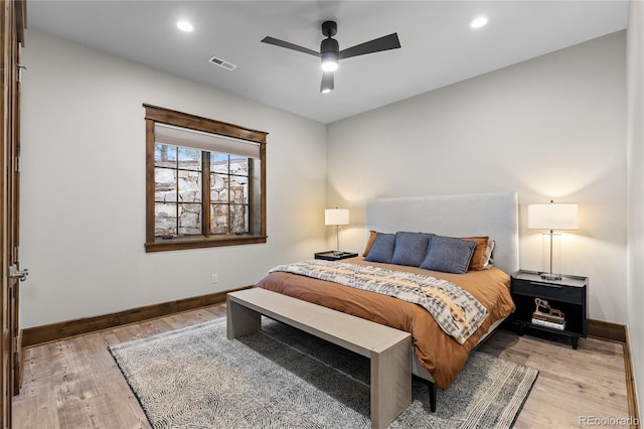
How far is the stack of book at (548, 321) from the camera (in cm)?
287.7
